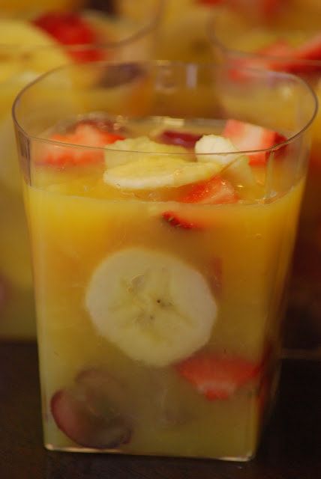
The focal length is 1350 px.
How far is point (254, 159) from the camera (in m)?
0.30
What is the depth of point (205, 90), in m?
0.35
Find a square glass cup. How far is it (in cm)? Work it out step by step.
Position in the image: (160, 253)
Endpoints: (157, 453), (160, 64)
Apparent size = sqrt((160 - 157)^2 + (453 - 64)^2) = 389 px
Actual size ≈ 9.1 cm
Depth = focal length * actual size / apparent size = 1350 * 9.1 / 389 = 31.6 cm
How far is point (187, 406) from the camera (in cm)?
32.5
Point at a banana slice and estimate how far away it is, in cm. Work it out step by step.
Position in the image: (151, 305)
Endpoints: (93, 275), (208, 337)
Apparent size = sqrt((208 - 93)^2 + (337 - 275)^2) = 131 px
Actual size ≈ 3.0 cm
Depth = focal length * actual size / apparent size = 1350 * 3.0 / 131 = 30.9 cm
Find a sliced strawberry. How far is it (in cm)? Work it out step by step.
Position in the image: (77, 139)
Endpoints: (37, 162), (120, 135)
Apparent size = sqrt((120 - 37)^2 + (162 - 135)^2) = 87 px
Actual size ≈ 2.0 cm
Depth = focal length * actual size / apparent size = 1350 * 2.0 / 87 = 31.0 cm
